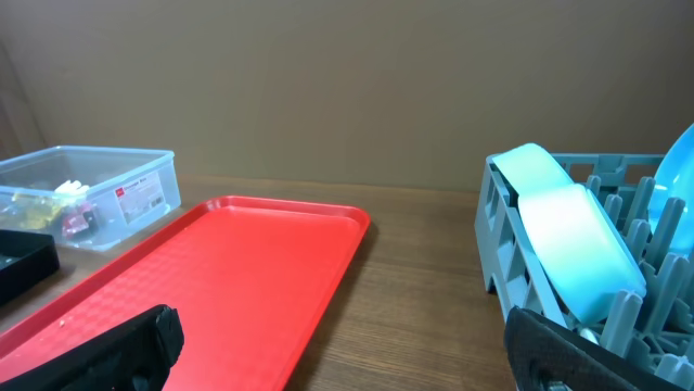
* **required lateral move for the red tray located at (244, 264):** Left.
* **the red tray forward separation from the jaw tips along the approach axis:** 301 millimeters.
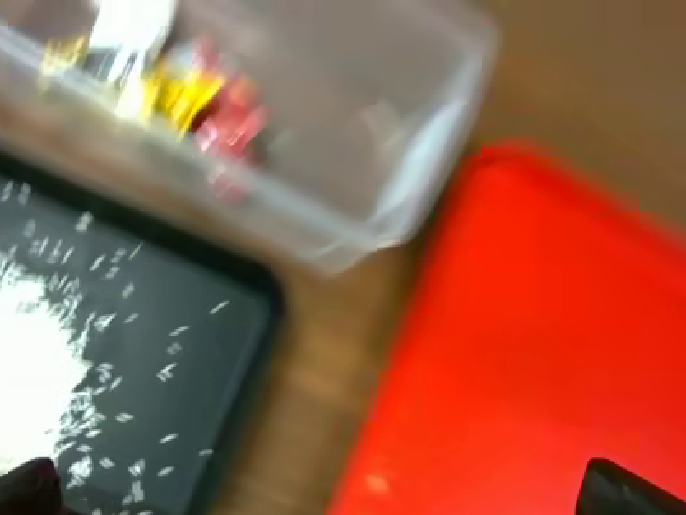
* **required lateral move for the red tray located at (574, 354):** Right.
* **the red tray forward separation from the jaw tips along the approach axis:** 285 millimeters.
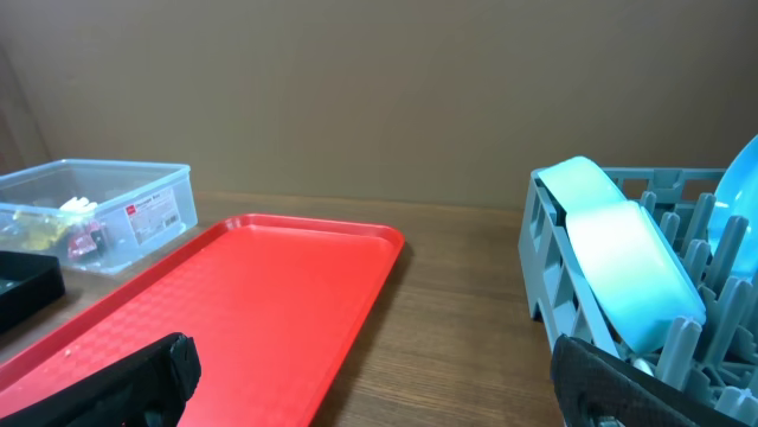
* **required lateral move for the red tray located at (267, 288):** Left.
* **the red tray forward separation from the jaw tips along the approach axis:** 301 millimeters.
